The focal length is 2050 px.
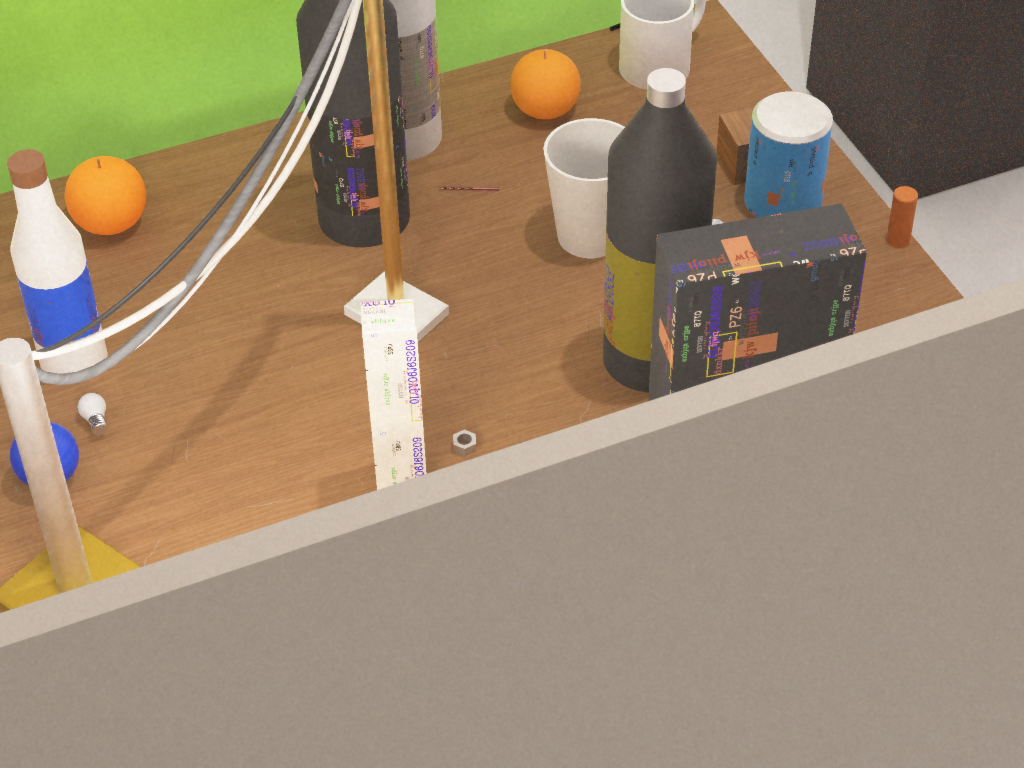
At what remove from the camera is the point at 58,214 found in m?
1.705

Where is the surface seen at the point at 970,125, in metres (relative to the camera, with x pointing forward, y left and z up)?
(2.985, -0.669, 0.377)

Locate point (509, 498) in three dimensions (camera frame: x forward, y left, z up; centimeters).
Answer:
(104.9, 0.1, -5.9)

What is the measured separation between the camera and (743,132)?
77.09 inches

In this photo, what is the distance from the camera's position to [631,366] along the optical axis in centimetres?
177.8

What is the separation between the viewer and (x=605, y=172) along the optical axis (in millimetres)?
1916

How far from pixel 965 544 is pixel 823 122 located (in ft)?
2.283

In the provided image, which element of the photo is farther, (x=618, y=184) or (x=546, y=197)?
(x=546, y=197)

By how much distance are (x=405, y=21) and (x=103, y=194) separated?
322 millimetres

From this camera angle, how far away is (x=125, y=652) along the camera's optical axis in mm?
1010

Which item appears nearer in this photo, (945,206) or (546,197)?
(546,197)

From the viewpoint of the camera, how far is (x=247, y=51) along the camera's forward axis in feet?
6.894

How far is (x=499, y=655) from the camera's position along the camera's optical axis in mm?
1143

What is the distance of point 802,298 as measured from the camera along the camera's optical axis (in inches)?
63.28

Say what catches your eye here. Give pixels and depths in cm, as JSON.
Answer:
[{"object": "cylinder", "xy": [902, 216], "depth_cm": 188.7}, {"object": "bulb", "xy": [93, 412], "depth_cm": 176.1}]

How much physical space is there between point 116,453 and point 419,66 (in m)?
0.475

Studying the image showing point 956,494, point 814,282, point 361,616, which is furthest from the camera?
point 814,282
